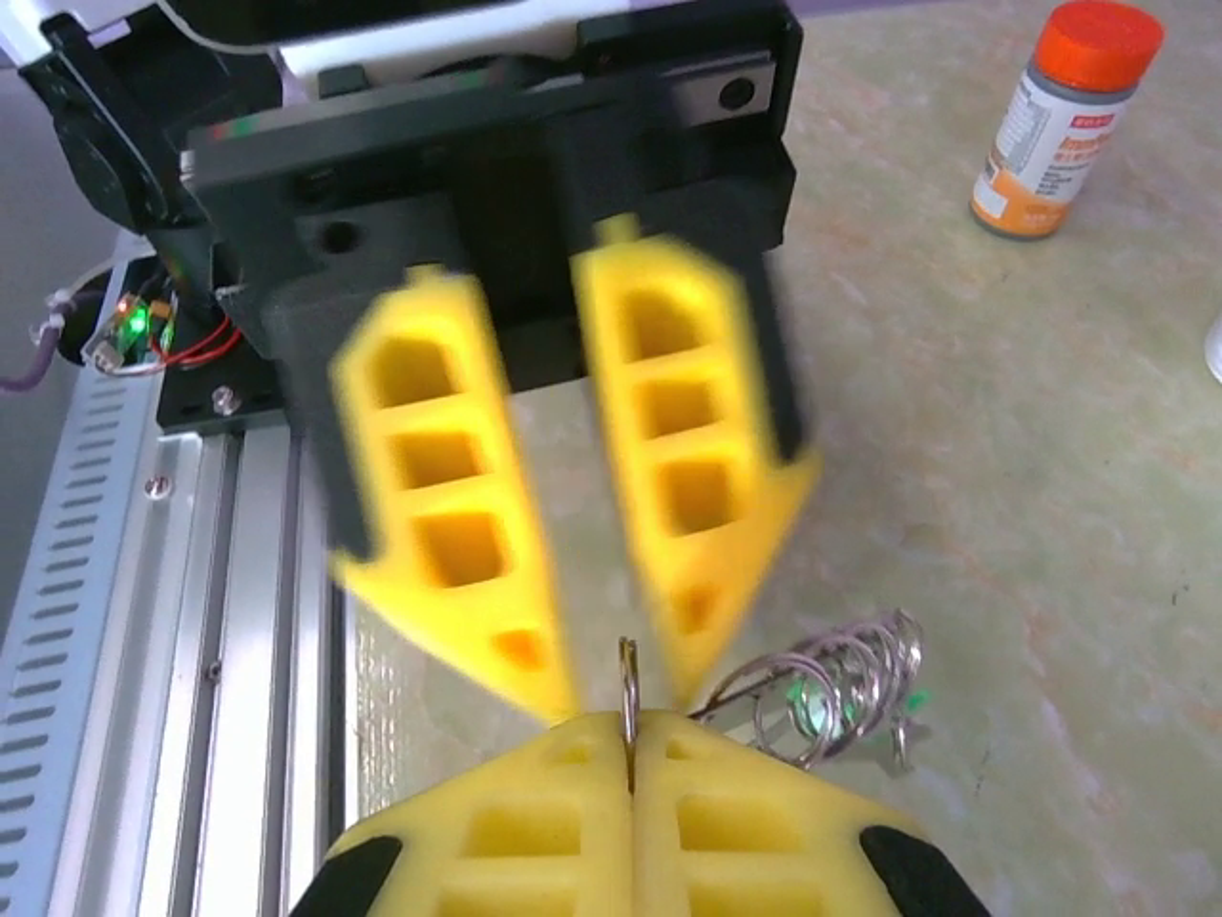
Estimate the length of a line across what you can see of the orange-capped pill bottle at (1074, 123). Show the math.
Physical span ≈ 5.3 cm
Edges: (1015, 91), (1107, 142)
Span in the image = √((1107 - 1015)² + (142 - 91)²) = 105 px
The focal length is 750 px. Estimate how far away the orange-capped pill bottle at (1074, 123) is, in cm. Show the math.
Distance from the camera = focal length · physical span / span in the image = 750 · 5.3 / 105 = 37.9 cm
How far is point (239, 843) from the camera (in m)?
0.260
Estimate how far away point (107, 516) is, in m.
0.334
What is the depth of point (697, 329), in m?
0.107
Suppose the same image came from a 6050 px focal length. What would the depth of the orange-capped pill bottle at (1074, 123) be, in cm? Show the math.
Distance from the camera = focal length · physical span / span in the image = 6050 · 5.3 / 105 = 305.4 cm
